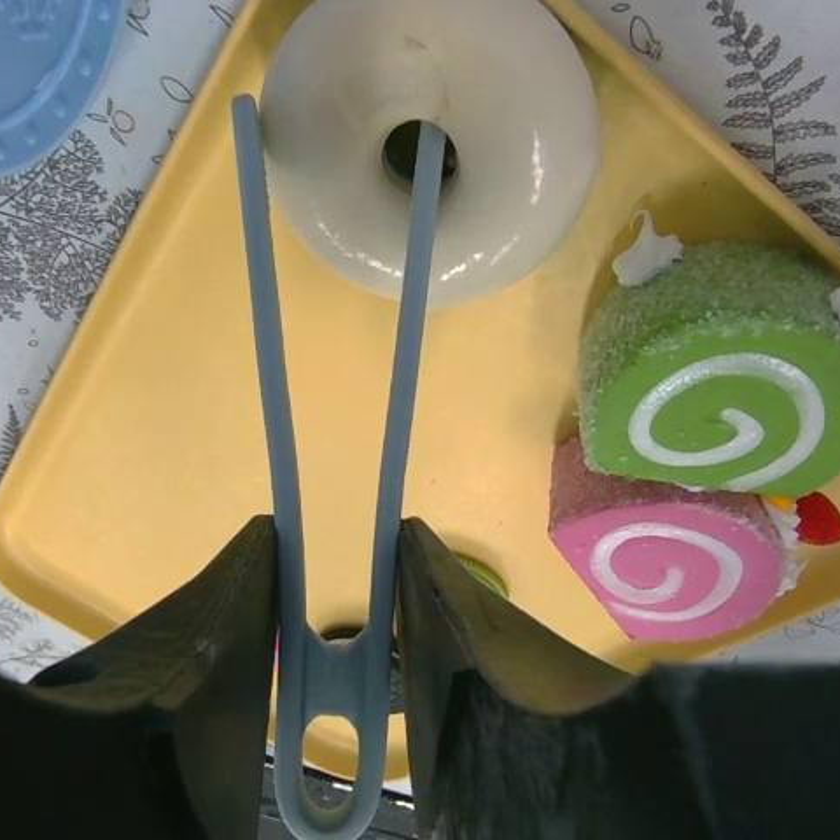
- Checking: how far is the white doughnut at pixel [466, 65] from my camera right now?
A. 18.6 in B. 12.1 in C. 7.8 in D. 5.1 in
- D. 5.1 in
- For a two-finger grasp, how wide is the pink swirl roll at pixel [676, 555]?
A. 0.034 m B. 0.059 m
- B. 0.059 m
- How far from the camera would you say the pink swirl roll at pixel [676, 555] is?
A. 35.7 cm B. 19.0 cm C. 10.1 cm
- B. 19.0 cm
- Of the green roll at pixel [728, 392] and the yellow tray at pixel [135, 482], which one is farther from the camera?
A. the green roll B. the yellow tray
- B. the yellow tray
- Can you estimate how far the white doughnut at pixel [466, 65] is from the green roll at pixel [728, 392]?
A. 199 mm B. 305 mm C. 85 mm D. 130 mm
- C. 85 mm
